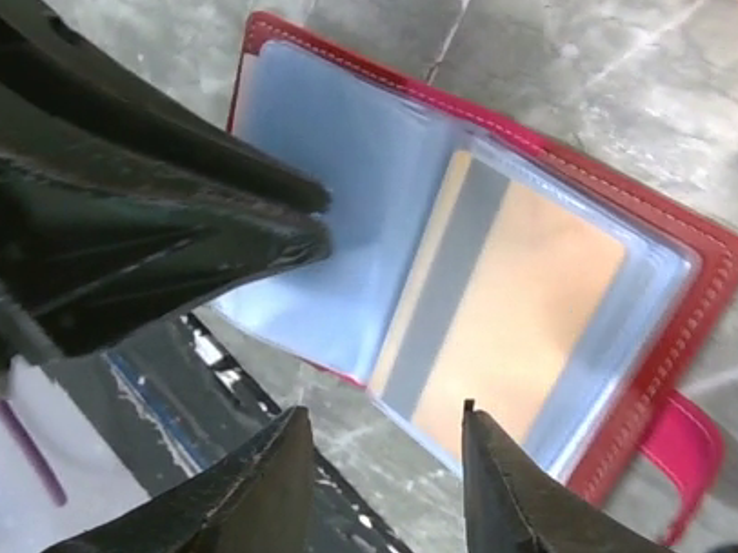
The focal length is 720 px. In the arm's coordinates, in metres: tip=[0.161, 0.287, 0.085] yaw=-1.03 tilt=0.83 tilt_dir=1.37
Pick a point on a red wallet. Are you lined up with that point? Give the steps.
Red wallet: at (646, 419)
Spot straight below the gripper: (551, 337)
Error right in the picture ≈ 0.028 m
Error up in the picture ≈ -0.017 m
Picture right, in the arm's axes = (cos(yaw), sin(yaw)) = (cos(-1.03), sin(-1.03)) = (0.515, -0.857)
Picture up, in the arm's axes = (-sin(yaw), cos(yaw)) = (0.857, 0.515)
Move = error right × picture right + error up × picture up = 0.028 × (0.515, -0.857) + (-0.017) × (0.857, 0.515) = (0.000, -0.033) m
Target = tip + move = (0.161, 0.287) + (0.000, -0.033) = (0.161, 0.254) m
Distance to move = √(0.000² + (-0.033)²) = 0.033 m
Lined up (within 0.02 m)? 0.033 ≥ 0.02, so no
